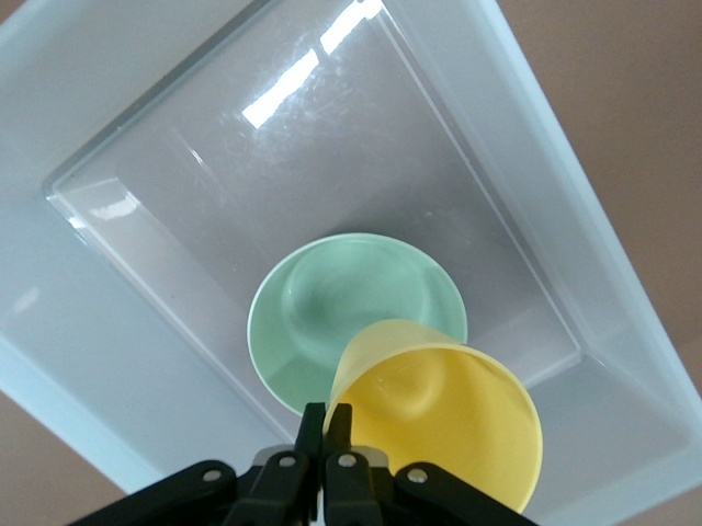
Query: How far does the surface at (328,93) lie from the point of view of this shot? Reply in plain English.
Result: Depth: 0.233 metres.
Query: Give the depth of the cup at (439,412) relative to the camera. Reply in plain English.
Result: Roughly 0.227 metres from the viewpoint.
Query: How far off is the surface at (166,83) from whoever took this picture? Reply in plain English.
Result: Estimated at 0.229 metres.
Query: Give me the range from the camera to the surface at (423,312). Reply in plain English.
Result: Somewhere near 0.270 metres.
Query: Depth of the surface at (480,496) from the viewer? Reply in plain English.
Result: 0.101 metres.
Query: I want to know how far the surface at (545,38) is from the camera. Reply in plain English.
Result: Approximately 0.227 metres.
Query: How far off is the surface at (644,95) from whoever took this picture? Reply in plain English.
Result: 0.238 metres.
